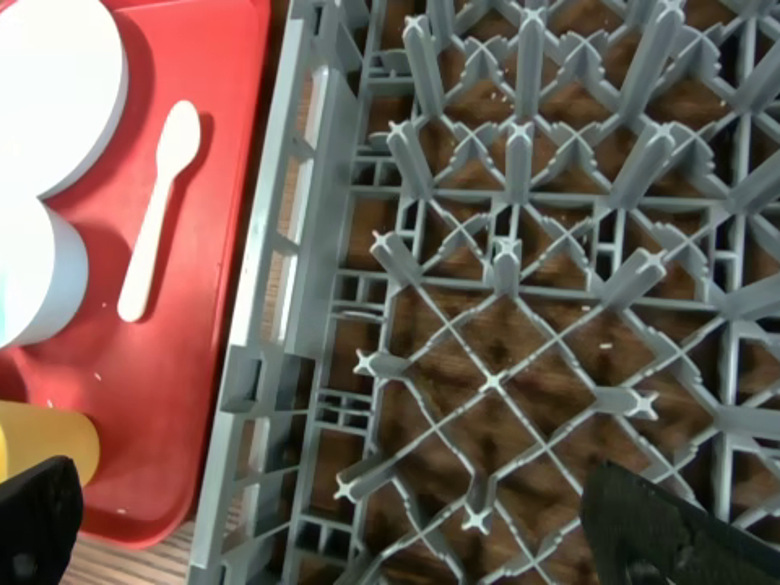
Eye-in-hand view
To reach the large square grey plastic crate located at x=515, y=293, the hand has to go right.
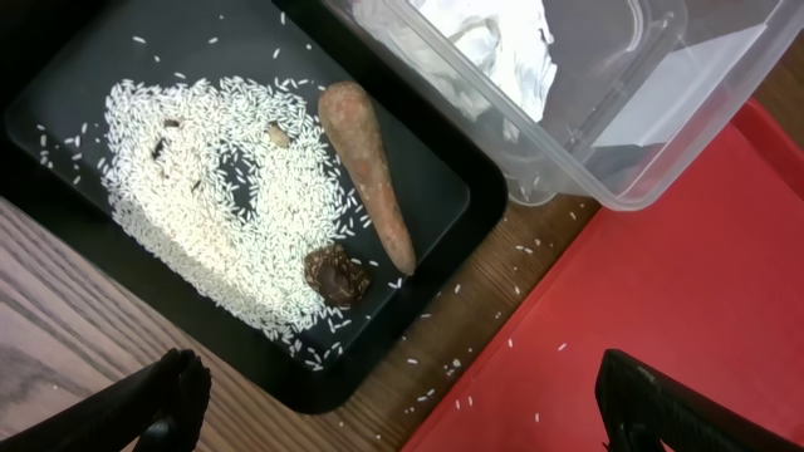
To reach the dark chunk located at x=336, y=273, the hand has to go left.
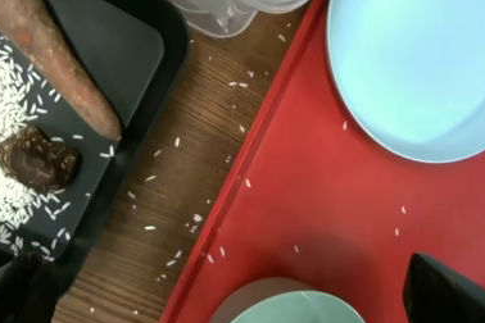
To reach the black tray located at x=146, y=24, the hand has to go left.
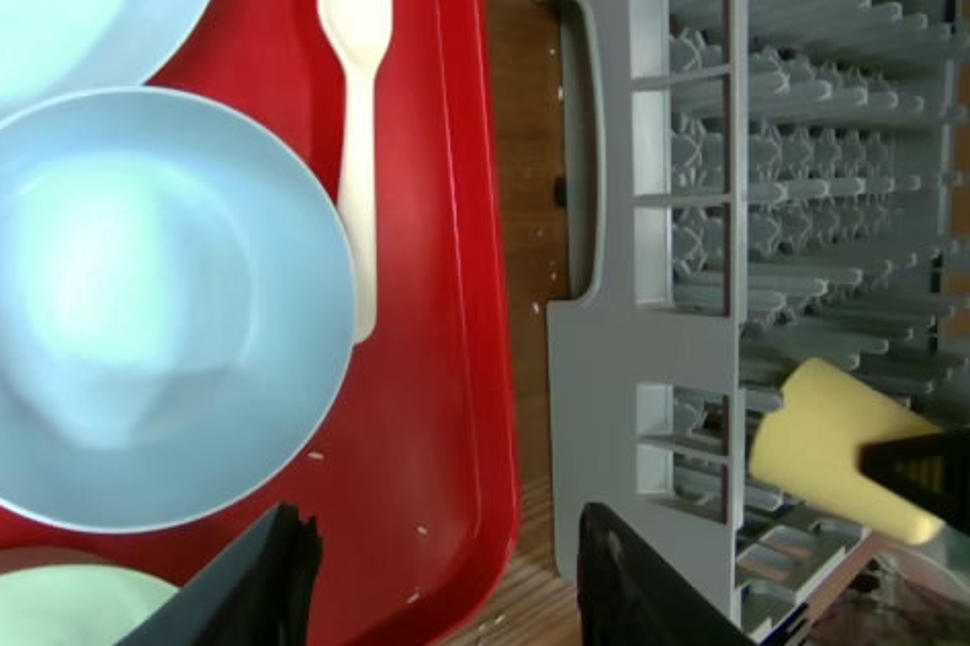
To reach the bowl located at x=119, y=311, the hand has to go left.
